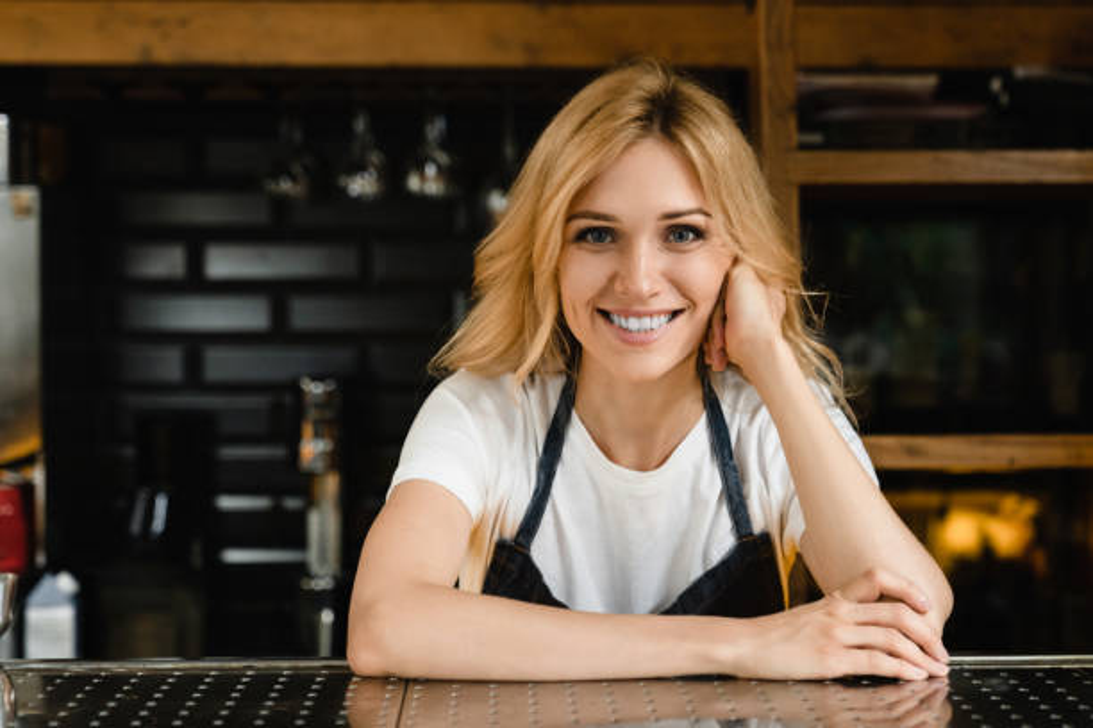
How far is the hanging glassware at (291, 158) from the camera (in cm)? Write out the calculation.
Opposite edges: (297, 120), (280, 198)
Physical span ≈ 18.4 cm
Span in the image = √((297 − 280)² + (198 − 120)²) = 80 px
Focal length ≈ 1140 px
Distance from the camera = focal length × physical span / span in the image = 1140 × 18.4 / 80 = 262.2 cm
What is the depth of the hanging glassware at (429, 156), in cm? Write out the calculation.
Opposite edges: (432, 115), (430, 198)
Physical span ≈ 18.9 cm
Span in the image = √((432 − 430)² + (198 − 115)²) = 83 px
Distance from the camera = focal length × physical span / span in the image = 1140 × 18.9 / 83 = 259.6 cm
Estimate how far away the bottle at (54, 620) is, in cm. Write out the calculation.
Opposite edges: (51, 574), (49, 659)
Physical span ≈ 18.7 cm
Span in the image = √((51 − 49)² + (659 − 574)²) = 85 px
Distance from the camera = focal length × physical span / span in the image = 1140 × 18.7 / 85 = 250.8 cm
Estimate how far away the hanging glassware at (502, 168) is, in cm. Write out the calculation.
Opposite edges: (515, 121), (487, 223)
Physical span ≈ 23.8 cm
Span in the image = √((515 − 487)² + (223 − 121)²) = 106 px
Distance from the camera = focal length × physical span / span in the image = 1140 × 23.8 / 106 = 256.0 cm
